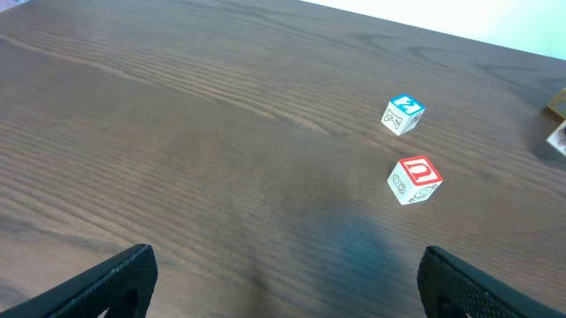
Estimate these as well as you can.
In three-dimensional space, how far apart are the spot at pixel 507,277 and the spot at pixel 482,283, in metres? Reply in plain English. In the real scene, the spot at pixel 507,277 and the spot at pixel 482,283 are separated by 0.216 metres, point to point.
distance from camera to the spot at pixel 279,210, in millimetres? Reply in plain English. From the lens, the spot at pixel 279,210 is about 247 millimetres away.
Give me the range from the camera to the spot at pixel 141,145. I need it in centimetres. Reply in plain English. From the lens, the spot at pixel 141,145 is about 28.0 centimetres away.
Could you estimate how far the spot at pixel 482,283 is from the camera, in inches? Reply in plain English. Seen from the camera, the spot at pixel 482,283 lies at a depth of 2.7 inches.
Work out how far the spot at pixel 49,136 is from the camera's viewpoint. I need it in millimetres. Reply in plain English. The distance from the camera to the spot at pixel 49,136 is 277 millimetres.
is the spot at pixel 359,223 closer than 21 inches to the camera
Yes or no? yes
